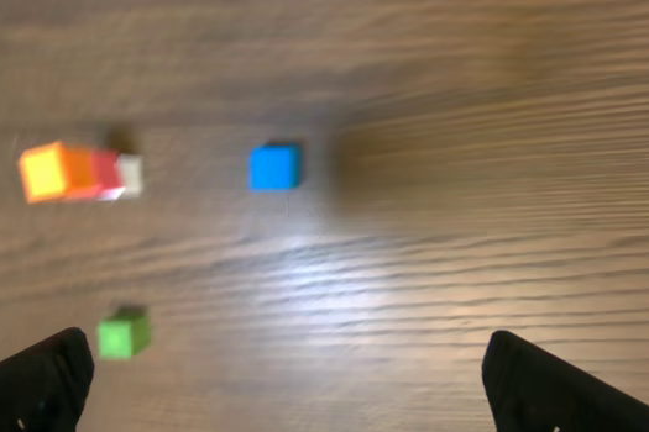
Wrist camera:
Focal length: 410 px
If the green cube at column 123, row 333 swapped spots with whatever lies at the centre of the frame, would the green cube at column 123, row 333 head left or right? Answer: Right.
Suppose the blue cube at column 273, row 167 leans over sideways onto the green cube at column 123, row 333. Which side of the blue cube at column 273, row 167 should be propped, left or right, camera's view? Answer: Left.
If a horizontal line sweeps down the photo from its top edge, which would it touch first, the green cube at column 123, row 333 or the blue cube at column 273, row 167? Answer: The blue cube.
